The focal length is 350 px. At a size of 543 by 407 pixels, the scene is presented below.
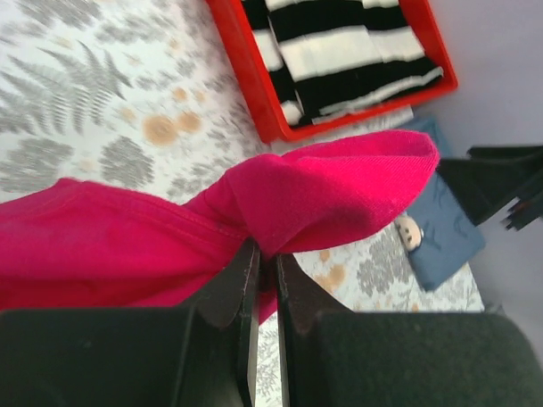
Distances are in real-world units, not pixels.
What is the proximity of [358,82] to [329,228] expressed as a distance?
0.506 m

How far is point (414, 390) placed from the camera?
0.029 meters

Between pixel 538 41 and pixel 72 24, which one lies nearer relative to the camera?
pixel 72 24

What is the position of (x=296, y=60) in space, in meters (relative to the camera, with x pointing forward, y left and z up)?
(0.505, -0.036, 0.207)

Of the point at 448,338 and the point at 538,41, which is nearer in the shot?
the point at 448,338

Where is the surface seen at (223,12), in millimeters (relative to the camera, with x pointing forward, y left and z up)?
(458, 64, 252)

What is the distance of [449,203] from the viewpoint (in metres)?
0.691

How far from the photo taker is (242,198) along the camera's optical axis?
0.434 feet

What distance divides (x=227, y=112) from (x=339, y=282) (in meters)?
0.303

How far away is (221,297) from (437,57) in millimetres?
732

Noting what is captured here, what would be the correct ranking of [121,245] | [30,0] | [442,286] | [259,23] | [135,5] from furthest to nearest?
[442,286] → [259,23] → [135,5] → [30,0] → [121,245]

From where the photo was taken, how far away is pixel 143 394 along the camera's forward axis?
3.2cm

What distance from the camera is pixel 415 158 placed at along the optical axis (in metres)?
0.119

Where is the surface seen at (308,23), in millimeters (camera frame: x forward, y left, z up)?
(519, -56, 268)

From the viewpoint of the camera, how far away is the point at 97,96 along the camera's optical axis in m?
0.399

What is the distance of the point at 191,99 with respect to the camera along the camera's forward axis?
18.09 inches

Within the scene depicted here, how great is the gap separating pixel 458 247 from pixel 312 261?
0.344m

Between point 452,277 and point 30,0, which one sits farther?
point 452,277

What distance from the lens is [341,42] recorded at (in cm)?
55.0

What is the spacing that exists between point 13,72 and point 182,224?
34.3 centimetres

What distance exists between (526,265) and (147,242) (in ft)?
2.532

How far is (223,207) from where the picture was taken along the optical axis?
0.469 feet

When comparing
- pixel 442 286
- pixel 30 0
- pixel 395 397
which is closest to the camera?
pixel 395 397
